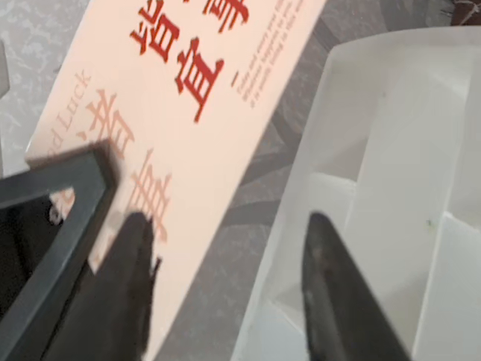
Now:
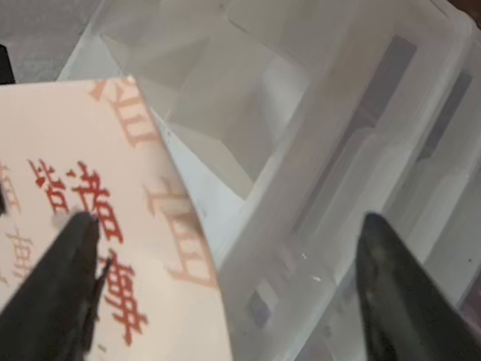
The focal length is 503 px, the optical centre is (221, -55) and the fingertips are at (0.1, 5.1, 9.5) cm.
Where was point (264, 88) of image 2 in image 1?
out of view
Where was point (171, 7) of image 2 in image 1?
[359, 226]
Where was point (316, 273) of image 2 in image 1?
out of view
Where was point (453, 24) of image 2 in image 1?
out of view
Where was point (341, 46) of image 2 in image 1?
out of view
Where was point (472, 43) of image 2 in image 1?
out of view
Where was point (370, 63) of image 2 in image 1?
out of view
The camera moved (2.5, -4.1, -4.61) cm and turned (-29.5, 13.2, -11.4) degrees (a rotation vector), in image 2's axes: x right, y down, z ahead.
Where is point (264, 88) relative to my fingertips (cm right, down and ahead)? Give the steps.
In image 1: out of view, so can't triangulate
Estimated depth: about 28.8 cm
Right of the camera: about 2.5 cm
Down from the camera: about 7.6 cm
Offset = (right, down, depth) - fingertips = (2.5, 7.6, 28.8) - (0.1, 5.1, 9.5) = (2.4, 2.5, 19.3) cm
Would the fingertips close on that exact spot? no
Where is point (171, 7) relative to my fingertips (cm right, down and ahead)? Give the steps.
In image 1: (359, 226)
Lens distortion: small, but non-square pixels can throw off triangulation
Estimated depth: about 31.0 cm
Right of the camera: about -3.1 cm
Down from the camera: about 3.5 cm
Offset = (right, down, depth) - fingertips = (-3.1, 3.5, 31.0) - (0.1, 5.1, 9.5) = (-3.2, -1.6, 21.5) cm
Would the fingertips close on that exact spot? no
